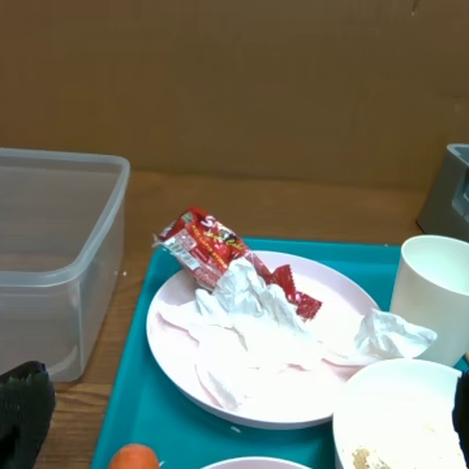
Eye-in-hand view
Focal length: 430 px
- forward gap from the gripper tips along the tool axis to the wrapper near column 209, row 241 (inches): 9.4
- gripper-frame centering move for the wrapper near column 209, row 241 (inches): 1.5 to the left, then 3.3 down
